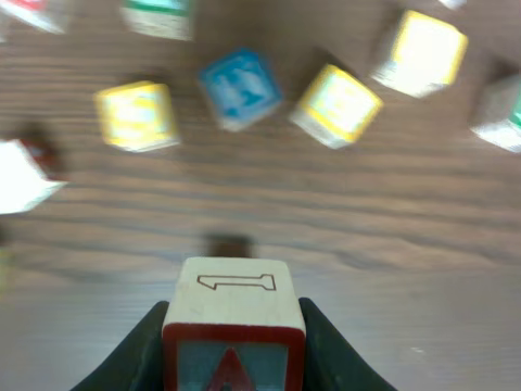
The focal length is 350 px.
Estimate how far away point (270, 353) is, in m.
0.07
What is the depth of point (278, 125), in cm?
21.9
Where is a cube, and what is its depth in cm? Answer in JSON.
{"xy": [237, 80], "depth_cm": 18.7}
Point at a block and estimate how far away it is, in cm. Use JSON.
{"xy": [234, 326], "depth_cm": 7.2}
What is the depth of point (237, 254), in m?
0.22
